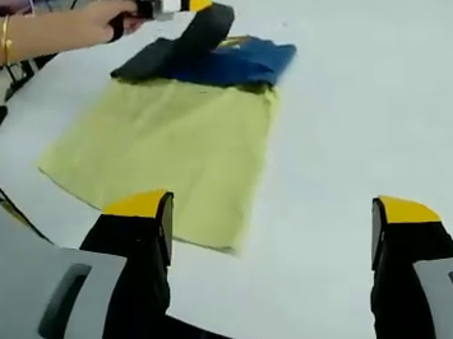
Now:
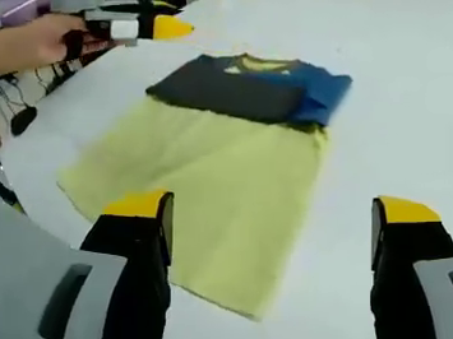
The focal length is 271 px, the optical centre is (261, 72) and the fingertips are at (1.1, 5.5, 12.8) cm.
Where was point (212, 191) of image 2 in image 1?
[182, 149]
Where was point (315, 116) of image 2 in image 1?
[265, 78]
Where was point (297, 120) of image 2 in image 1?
[250, 81]
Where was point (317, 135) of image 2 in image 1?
[267, 94]
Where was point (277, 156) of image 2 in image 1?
[234, 114]
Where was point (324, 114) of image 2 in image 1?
[272, 76]
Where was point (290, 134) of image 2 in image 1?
[244, 95]
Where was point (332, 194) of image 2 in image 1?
[285, 141]
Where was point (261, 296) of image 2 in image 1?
[234, 232]
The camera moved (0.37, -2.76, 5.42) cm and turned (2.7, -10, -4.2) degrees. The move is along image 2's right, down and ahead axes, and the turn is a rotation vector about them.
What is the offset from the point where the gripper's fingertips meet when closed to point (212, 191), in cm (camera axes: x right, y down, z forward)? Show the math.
Match in image 1: (182, 149)
Lens distortion: too large to triangulate
Depth ≈ 29.7 cm
Right of the camera ≈ -5.8 cm
Down from the camera ≈ 14.2 cm
From the fingertips = (right, down, depth) − fingertips = (-5.8, 14.2, 29.7) − (1.1, 5.5, 12.8) = (-6.9, 8.7, 16.9) cm
If I closed now, would that point be between the fingertips? no
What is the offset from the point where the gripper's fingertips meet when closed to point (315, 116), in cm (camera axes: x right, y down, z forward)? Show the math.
Match in image 1: (265, 78)
Lens distortion: small
Without the rotation = (265, 78) rotated by (-2.7, 10, 4.2) degrees = (312, 93)
Shift in y = 93 − 116 = -23 px
Pixels from centre = 93 − 72 = 21 px
Depth = (focal length × move down − pixels from centre × move ahead) / shift = (271 × (-2.76) − 21 × 5.42) / (-23) = (-747.96 − 113.82) / (-23) = -861.78 / (-23) = 37.5 cm
Right of the camera ≈ 7.7 cm
Down from the camera ≈ 6.2 cm
From the fingertips = (right, down, depth) − fingertips = (7.7, 6.2, 37.5) − (1.1, 5.5, 12.8) = (6.6, 0.7, 24.7) cm
If I closed now, would that point be between the fingertips? no
